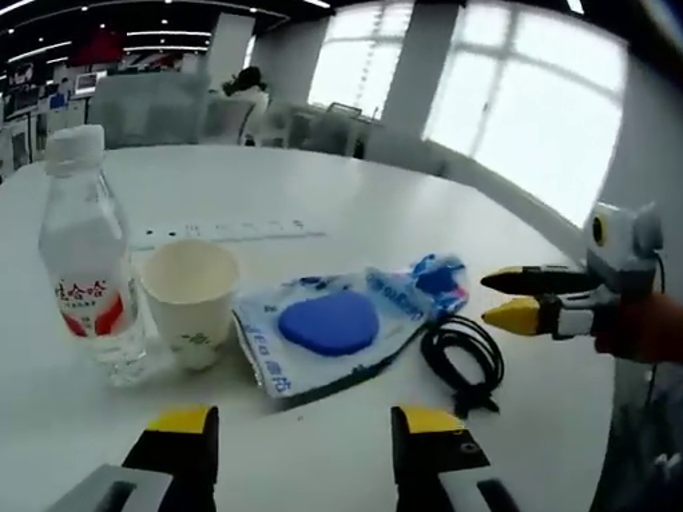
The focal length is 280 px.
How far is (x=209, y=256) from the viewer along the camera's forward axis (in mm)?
193

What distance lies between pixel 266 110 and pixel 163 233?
7.081 ft

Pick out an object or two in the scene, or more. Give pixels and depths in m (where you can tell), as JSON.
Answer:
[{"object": "clear water bottle", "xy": [86, 264]}, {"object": "coiled black cable", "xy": [464, 357]}, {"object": "white table", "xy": [24, 377]}, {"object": "white power strip", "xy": [225, 230], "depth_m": 0.380}, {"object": "paper cup", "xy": [190, 294]}, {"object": "small blue packet", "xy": [437, 278], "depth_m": 0.357}]

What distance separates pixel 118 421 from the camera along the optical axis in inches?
5.01

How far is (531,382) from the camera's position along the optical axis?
274 millimetres

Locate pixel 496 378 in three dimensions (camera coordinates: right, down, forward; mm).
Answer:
(174, 130, 257)

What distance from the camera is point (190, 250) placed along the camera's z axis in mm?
191

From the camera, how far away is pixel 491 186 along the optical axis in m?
2.187

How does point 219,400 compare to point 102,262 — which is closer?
point 102,262

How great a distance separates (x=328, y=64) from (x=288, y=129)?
2.914 metres

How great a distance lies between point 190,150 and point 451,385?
0.846m

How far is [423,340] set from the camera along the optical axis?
0.962 ft

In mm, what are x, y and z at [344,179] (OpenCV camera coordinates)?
(9, -207, 753)

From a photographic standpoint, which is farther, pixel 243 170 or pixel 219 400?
pixel 243 170

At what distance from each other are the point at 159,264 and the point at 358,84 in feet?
13.110

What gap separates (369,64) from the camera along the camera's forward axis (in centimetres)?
316.3

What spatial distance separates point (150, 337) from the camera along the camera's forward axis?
0.198m

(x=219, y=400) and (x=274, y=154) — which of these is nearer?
(x=219, y=400)
